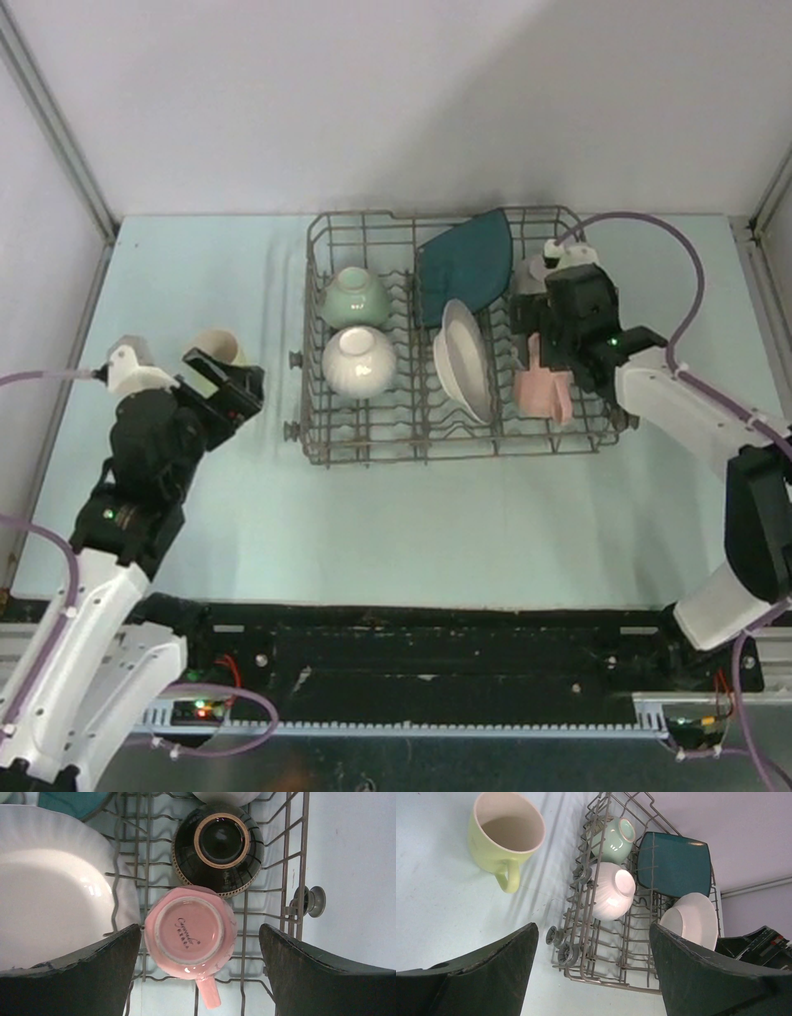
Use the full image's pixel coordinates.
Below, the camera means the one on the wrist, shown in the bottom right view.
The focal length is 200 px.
Query: After going 10 in forward, am I still short of the pale yellow-green mug @ (506, 836)? Write 1 for yes and 0 for no.
Result: 0
Query: To center the gripper on the pale yellow-green mug @ (506, 836), go left or right?
Result: left
